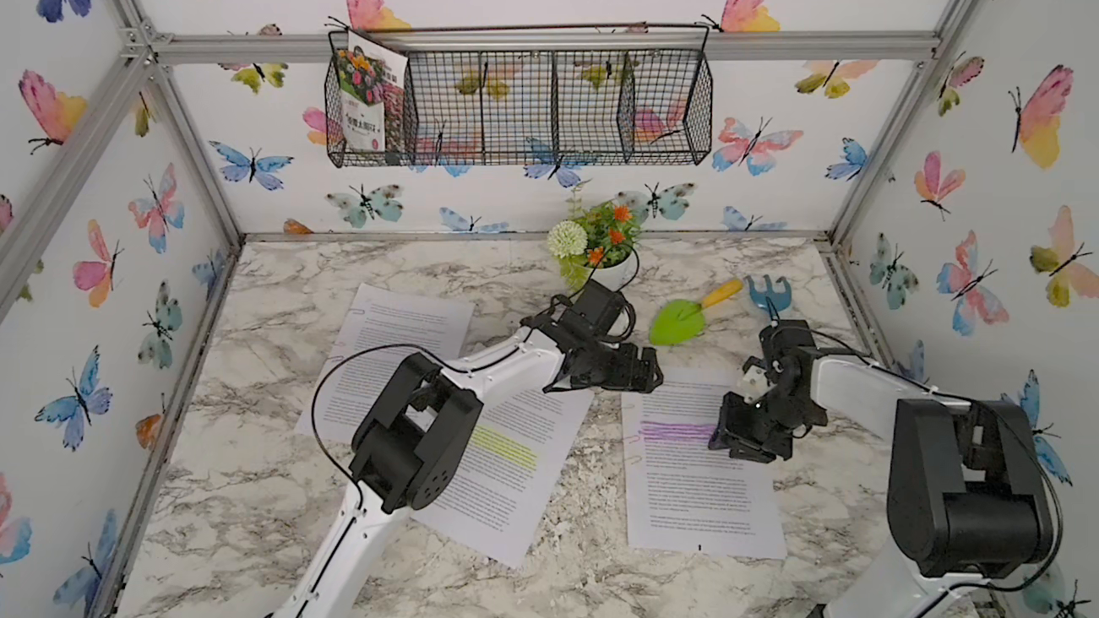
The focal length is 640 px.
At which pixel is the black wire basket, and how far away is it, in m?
(594, 93), 1.008 m
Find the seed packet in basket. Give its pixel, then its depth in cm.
(367, 74), 89.6 cm
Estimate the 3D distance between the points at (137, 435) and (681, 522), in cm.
81.6
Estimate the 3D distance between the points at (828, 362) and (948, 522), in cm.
22.8
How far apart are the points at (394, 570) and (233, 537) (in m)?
0.230
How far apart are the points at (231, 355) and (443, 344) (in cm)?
35.6
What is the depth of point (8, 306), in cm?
65.5
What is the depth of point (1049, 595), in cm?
79.0
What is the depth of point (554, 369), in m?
0.748
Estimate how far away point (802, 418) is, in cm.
78.3
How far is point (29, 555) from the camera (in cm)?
75.2
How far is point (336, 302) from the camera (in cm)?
113.9
